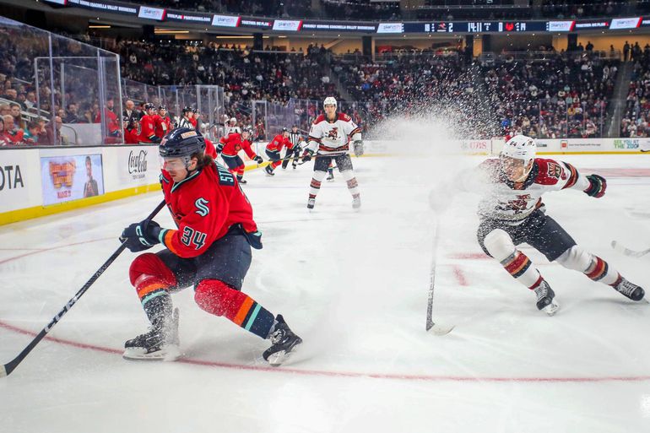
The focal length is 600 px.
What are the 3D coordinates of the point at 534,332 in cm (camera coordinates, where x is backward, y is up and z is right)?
(-274, -53, 95)

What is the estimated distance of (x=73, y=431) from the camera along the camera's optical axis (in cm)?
187

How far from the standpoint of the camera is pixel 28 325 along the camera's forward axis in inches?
117

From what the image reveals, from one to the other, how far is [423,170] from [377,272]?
8873 mm

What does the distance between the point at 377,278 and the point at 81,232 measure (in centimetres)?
324

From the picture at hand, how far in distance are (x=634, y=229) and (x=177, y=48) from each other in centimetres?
1964

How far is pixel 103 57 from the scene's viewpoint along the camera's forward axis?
8.52 meters

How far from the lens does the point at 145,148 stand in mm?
9367

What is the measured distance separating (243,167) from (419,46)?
20.1 metres

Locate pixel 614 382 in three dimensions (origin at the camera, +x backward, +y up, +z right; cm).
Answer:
(-218, -60, 104)

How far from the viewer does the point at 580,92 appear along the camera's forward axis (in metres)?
22.9

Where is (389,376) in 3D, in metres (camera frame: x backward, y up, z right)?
(-2.28, -0.60, 0.24)

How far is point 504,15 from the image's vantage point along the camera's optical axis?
26.2m

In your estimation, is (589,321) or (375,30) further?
(375,30)

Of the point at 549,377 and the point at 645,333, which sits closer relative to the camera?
the point at 549,377

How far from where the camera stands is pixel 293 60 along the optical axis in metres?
24.9

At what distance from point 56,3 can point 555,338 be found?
1851cm

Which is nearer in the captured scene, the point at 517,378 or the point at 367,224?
the point at 517,378

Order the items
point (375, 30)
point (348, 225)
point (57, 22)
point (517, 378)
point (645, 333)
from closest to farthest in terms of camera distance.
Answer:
1. point (517, 378)
2. point (645, 333)
3. point (348, 225)
4. point (57, 22)
5. point (375, 30)

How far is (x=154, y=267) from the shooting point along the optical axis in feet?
8.11

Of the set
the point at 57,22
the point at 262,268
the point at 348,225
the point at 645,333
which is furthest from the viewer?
the point at 57,22

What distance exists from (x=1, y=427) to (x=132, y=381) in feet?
1.54

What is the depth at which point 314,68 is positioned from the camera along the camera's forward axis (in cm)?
2469
